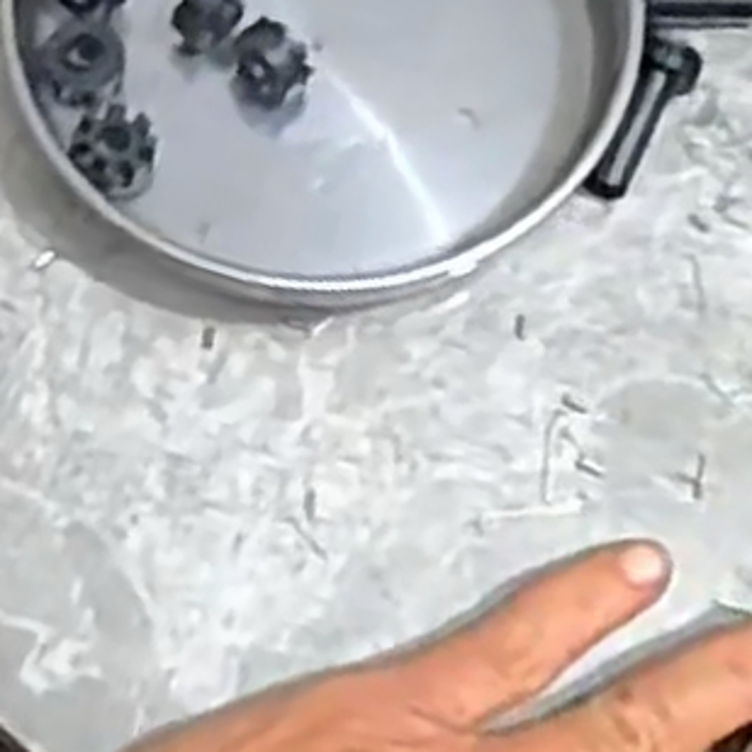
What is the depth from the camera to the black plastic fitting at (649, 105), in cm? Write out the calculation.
Edge pixels: (680, 38), (607, 202)
Real size across the view: about 4.1 cm
Apparent size = sqrt((680 - 607)^2 + (202 - 38)^2) = 180 px
Focal length: about 1580 px
Distance = focal length * real size / apparent size = 1580 * 4.1 / 180 = 36.0 cm
